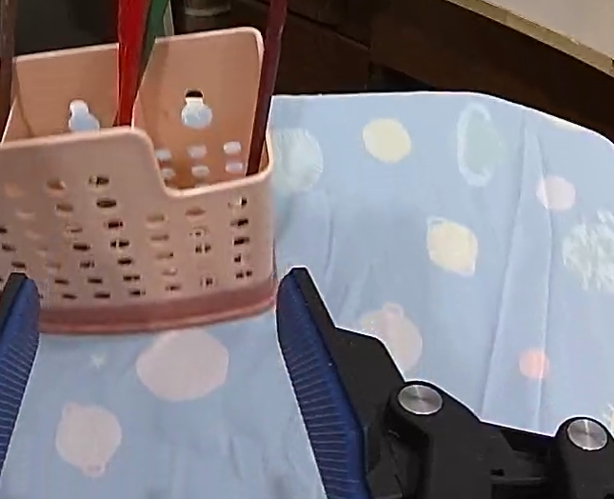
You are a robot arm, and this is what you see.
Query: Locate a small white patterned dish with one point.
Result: not in this picture
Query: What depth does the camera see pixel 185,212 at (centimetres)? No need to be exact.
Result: 26
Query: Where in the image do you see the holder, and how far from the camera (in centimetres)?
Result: 89,208, 24 centimetres
